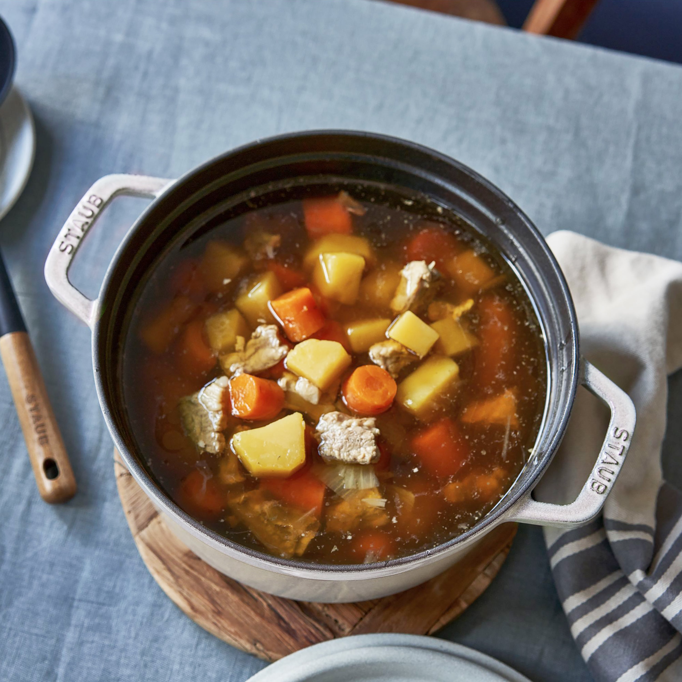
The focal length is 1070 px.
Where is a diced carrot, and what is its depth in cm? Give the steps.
Pixel: (494, 343)
Edge pixels: (493, 390), (496, 296)
Apparent size = √((496 − 493)² + (390 − 296)²) = 94 px
Physical size ≈ 4.9 cm
Depth = focal length × physical size ÷ apparent size = 1070 × 4.9 ÷ 94 = 55.8 cm
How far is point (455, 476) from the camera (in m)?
0.53
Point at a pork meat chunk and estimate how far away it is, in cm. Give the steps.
Pixel: (256, 352)
Edge pixels: (224, 371), (280, 338)
Apparent size = √((280 − 224)² + (371 − 338)²) = 65 px
Physical size ≈ 3.3 cm
Depth = focal length × physical size ÷ apparent size = 1070 × 3.3 ÷ 65 = 54.3 cm
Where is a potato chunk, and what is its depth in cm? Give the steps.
Pixel: (273, 447)
Edge pixels: (239, 457), (304, 437)
Apparent size = √((304 − 239)² + (457 − 437)²) = 68 px
Physical size ≈ 3.3 cm
Depth = focal length × physical size ÷ apparent size = 1070 × 3.3 ÷ 68 = 51.9 cm
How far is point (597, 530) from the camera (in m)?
0.57
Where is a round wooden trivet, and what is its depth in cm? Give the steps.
Pixel: (286, 615)
Edge pixels: (149, 571), (463, 610)
Apparent size = √((463 − 149)² + (610 − 571)²) = 316 px
Physical size ≈ 16.4 cm
Depth = focal length × physical size ÷ apparent size = 1070 × 16.4 ÷ 316 = 55.5 cm
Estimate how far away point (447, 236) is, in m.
0.58
